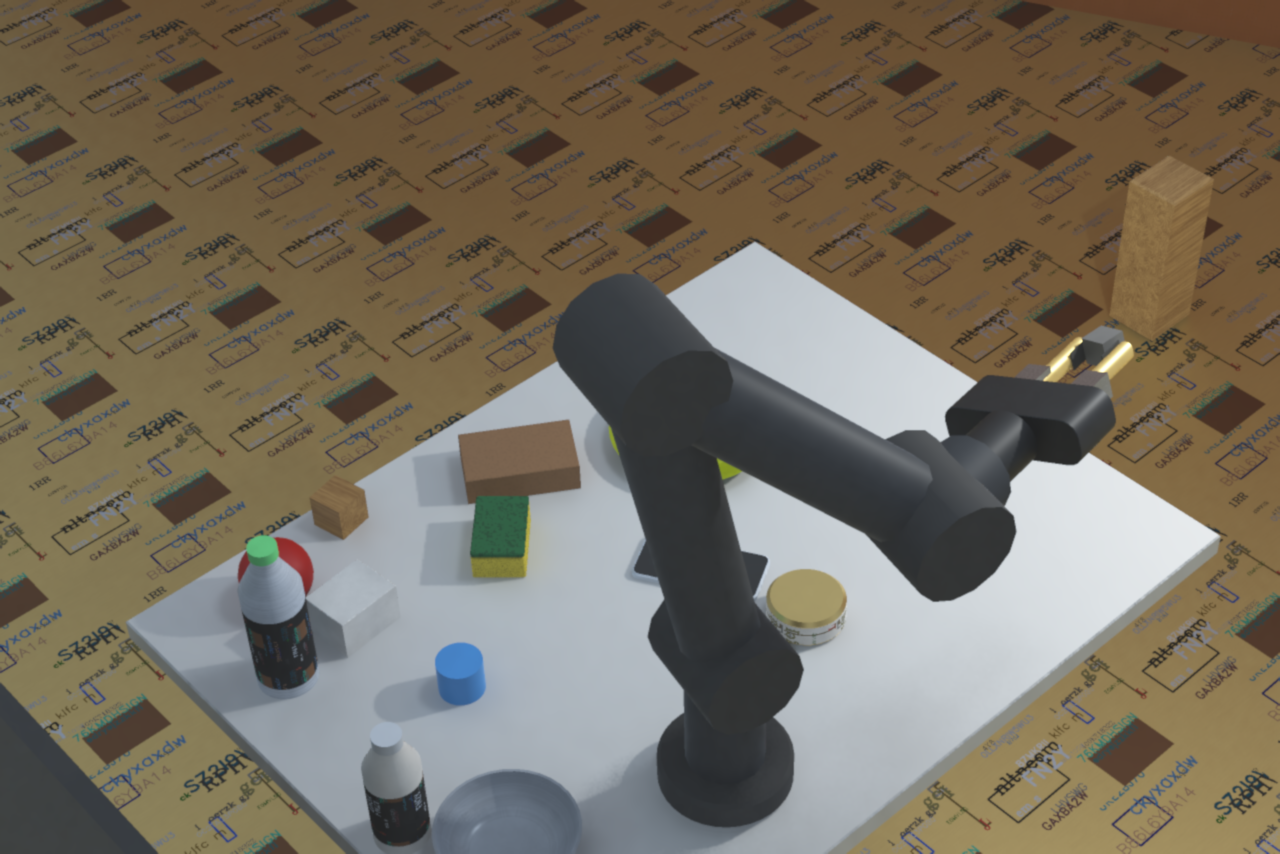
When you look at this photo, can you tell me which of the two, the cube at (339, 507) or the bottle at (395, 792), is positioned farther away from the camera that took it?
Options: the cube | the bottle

the cube

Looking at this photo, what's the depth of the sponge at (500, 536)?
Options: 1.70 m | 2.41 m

2.41 m

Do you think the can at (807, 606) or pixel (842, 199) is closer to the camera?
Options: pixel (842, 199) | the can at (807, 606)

the can at (807, 606)

